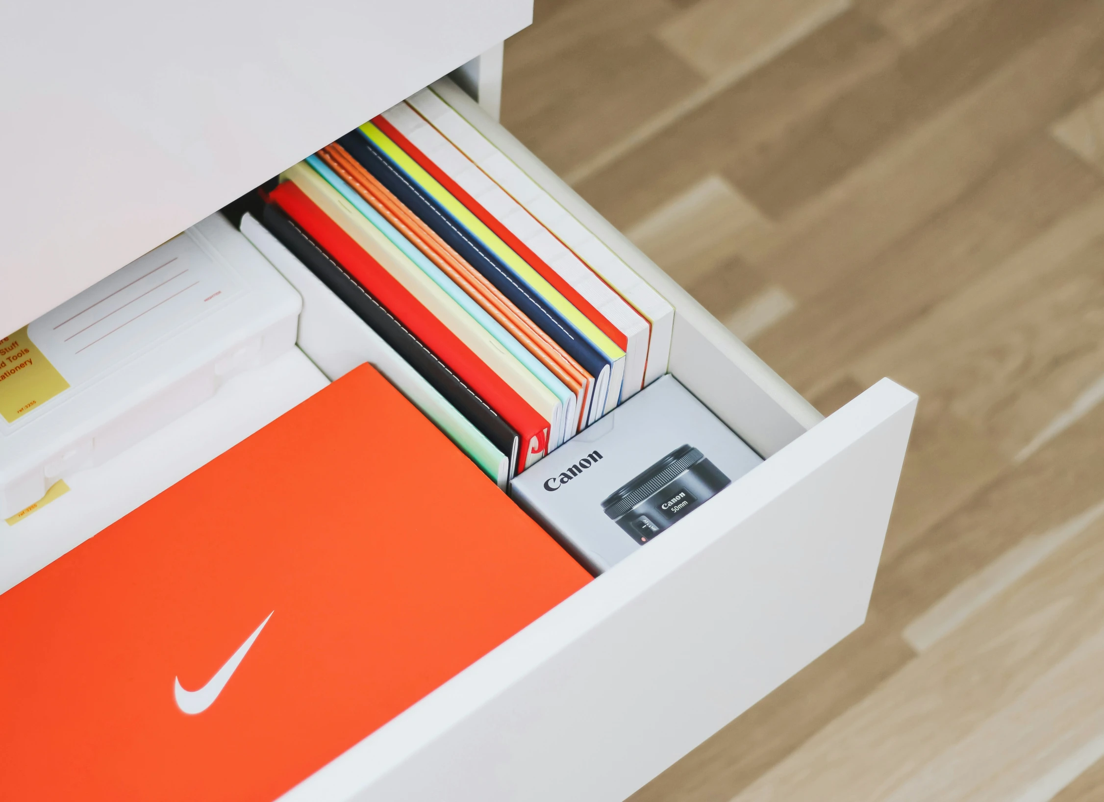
Question: What is the depth value of the red notebook at (418, 323)?
[A] 0.333 m [B] 0.567 m [C] 1.646 m [D] 0.966 m
Answer: D

